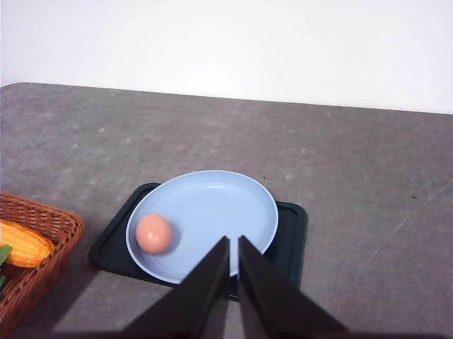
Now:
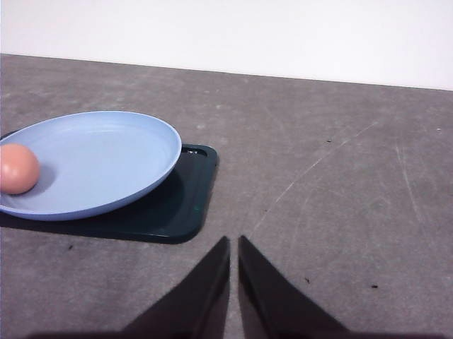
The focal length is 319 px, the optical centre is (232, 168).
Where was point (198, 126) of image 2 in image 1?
[286, 176]
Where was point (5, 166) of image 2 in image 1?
[149, 234]
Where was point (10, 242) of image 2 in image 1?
[158, 297]
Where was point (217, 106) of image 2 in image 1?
[302, 151]
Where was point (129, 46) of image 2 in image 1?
[219, 82]
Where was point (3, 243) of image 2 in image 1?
[153, 297]
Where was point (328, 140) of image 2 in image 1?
[413, 196]
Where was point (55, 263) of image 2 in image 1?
hidden
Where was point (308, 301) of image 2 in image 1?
on the gripper
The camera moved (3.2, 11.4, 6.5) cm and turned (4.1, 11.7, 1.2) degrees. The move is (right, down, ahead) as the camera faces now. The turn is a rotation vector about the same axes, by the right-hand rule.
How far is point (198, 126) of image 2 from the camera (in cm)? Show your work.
Same point in image 1: (286, 176)
Lens distortion: small
Corrected for the turn = (286, 176) rotated by (-4.1, -11.7, -1.2) degrees = (221, 198)
Shift in y = 198 - 126 = 72 px
Pixels from centre = 198 - 168 = 30 px
Depth = (focal length · move down - pixels from centre · move ahead) / shift = (319 · 11.4 - 30 · 6.5) / 72 = (3636.6 - 195) / 72 = 3441.6 / 72 = 47.8 cm
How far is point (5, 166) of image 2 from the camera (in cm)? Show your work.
Same point in image 1: (149, 234)
Lens distortion: small
Corrected for the turn = (149, 234) rotated by (-4.1, -11.7, -1.2) degrees = (74, 267)
Shift in y = 267 - 166 = 101 px
Pixels from centre = 267 - 168 = 99 px
Depth = (focal length · move down - pixels from centre · move ahead) / shift = (319 · 11.4 - 99 · 6.5) / 101 = (3636.6 - 643.5) / 101 = 2993.1 / 101 = 29.6 cm
